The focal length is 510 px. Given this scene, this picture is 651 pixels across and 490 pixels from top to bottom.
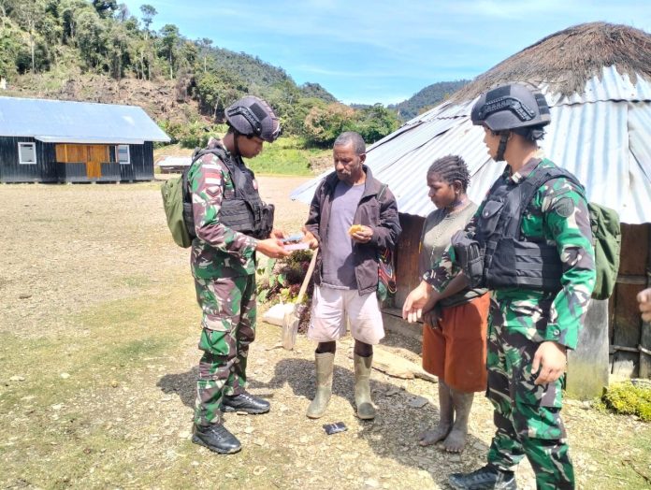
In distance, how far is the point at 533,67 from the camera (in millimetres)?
6176

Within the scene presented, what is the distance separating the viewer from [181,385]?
450 cm

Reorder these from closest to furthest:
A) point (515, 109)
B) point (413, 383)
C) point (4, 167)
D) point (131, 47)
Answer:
point (515, 109), point (413, 383), point (4, 167), point (131, 47)

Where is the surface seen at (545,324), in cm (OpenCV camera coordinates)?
(98, 36, 228)

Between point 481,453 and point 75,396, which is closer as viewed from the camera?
point 481,453

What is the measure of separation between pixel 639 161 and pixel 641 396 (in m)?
2.06

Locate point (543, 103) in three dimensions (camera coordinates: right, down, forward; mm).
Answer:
(1019, -661, 2395)

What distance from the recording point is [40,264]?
8.92 metres

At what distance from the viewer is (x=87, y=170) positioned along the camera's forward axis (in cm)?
2498

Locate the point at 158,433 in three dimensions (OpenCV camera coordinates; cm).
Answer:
(-120, 136, 370)

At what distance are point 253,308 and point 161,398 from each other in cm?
131

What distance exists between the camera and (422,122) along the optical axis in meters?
7.45

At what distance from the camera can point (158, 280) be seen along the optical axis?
318 inches

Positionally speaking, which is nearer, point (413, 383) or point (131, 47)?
point (413, 383)

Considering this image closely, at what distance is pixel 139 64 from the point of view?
71.1 metres

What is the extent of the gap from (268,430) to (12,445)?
1742mm

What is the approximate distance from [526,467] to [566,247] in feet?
6.24

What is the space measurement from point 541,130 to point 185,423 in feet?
10.3

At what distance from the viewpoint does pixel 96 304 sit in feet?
22.3

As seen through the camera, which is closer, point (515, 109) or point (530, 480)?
point (515, 109)

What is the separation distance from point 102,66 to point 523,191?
80.4 metres

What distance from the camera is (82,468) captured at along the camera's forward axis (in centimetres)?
328

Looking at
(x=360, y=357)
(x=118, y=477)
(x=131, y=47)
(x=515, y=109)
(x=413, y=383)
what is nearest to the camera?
(x=515, y=109)
